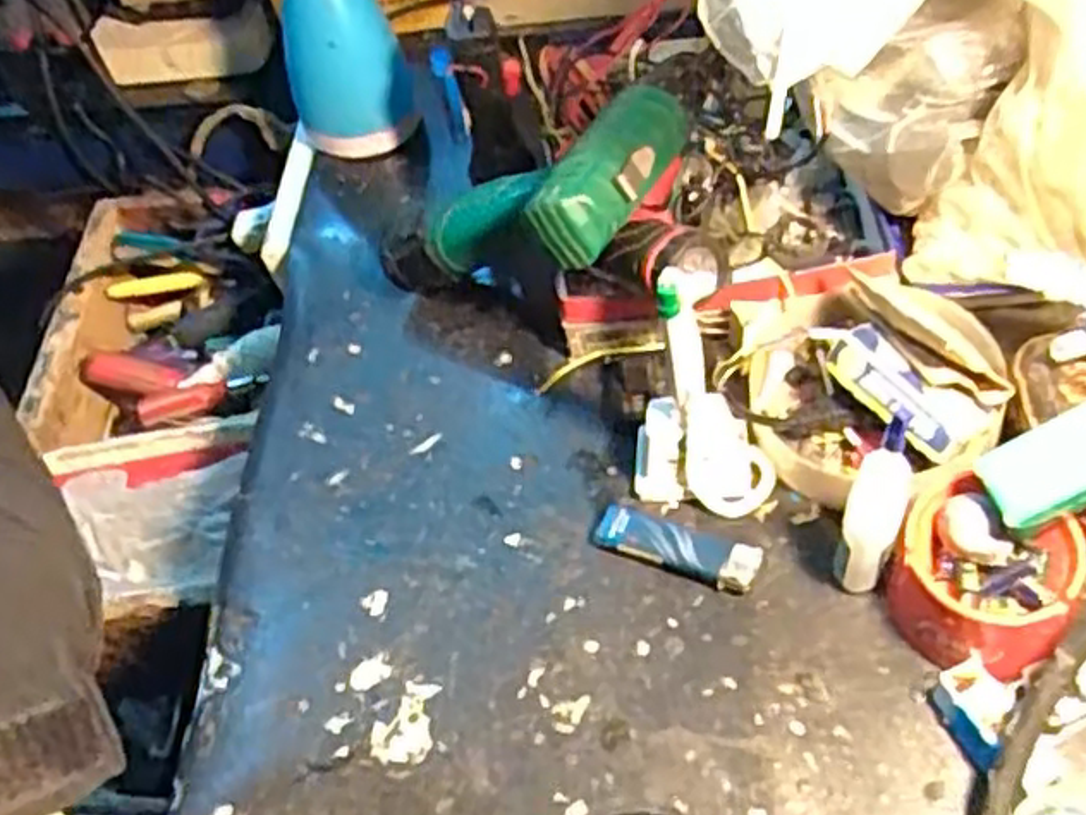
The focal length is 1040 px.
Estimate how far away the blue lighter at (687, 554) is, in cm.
52.0
